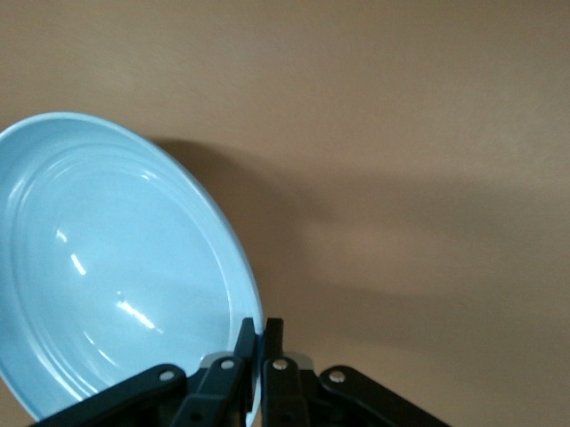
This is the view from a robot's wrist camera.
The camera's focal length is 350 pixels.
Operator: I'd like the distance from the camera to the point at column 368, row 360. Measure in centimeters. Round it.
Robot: roughly 23 centimeters
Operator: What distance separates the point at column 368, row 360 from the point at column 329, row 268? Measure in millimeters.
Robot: roughly 73 millimeters
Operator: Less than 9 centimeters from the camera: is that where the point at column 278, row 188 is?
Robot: no
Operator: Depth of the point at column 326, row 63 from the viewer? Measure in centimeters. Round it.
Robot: roughly 20 centimeters
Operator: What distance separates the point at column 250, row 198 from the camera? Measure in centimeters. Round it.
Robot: roughly 21 centimeters
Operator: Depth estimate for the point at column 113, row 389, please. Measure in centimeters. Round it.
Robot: roughly 10 centimeters
